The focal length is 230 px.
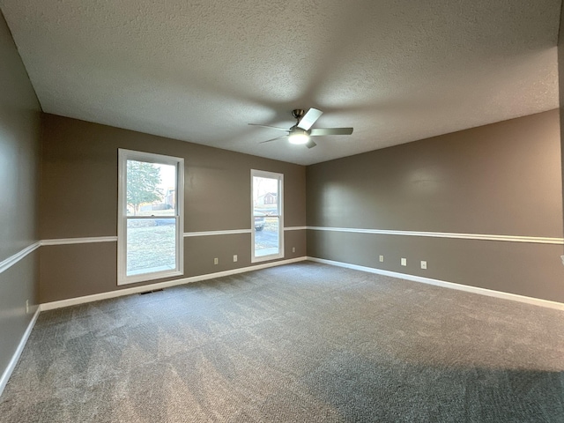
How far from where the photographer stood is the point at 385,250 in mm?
4613

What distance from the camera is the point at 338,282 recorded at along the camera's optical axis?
161 inches

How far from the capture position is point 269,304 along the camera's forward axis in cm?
312

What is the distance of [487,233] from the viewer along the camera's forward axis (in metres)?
3.47

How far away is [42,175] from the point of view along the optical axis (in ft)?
9.75

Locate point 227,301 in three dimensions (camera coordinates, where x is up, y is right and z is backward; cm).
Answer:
(-124, -74, -322)

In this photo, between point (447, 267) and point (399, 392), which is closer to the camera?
point (399, 392)

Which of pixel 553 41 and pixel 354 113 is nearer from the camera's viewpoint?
pixel 553 41

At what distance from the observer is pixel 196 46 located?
1.82 m

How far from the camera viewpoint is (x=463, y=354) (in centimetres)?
199

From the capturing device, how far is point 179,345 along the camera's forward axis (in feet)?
7.07

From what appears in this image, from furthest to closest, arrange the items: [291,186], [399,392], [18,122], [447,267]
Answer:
1. [291,186]
2. [447,267]
3. [18,122]
4. [399,392]

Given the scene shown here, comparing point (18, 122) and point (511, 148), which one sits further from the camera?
point (511, 148)

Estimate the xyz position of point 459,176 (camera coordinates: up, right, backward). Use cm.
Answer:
(55, 281, -371)

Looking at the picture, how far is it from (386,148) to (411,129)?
3.16 feet

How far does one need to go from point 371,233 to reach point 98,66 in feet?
15.6

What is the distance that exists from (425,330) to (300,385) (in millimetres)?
1528

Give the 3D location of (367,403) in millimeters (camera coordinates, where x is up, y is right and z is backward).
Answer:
(-1222, 542, -1493)

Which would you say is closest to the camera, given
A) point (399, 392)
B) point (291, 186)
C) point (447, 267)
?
point (399, 392)

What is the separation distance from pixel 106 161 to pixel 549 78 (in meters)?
5.31

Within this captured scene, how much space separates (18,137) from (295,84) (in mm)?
2493

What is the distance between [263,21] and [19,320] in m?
3.18

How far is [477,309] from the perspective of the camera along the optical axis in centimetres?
291
